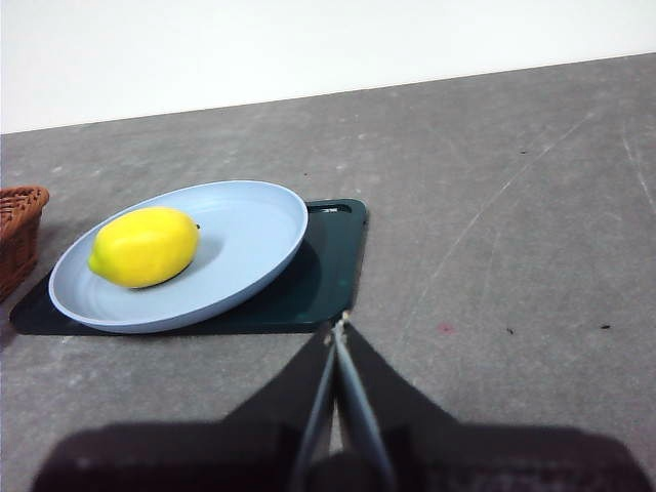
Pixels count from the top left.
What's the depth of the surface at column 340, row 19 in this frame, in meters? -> Around 0.681 meters.
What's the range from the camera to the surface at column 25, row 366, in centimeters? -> Around 32.5 centimeters.
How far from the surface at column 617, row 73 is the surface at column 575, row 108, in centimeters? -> Around 14.1 centimeters.
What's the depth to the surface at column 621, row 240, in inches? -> Around 13.1 inches.
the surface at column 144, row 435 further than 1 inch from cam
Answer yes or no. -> Yes.
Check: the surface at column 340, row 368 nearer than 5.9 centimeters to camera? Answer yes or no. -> No.
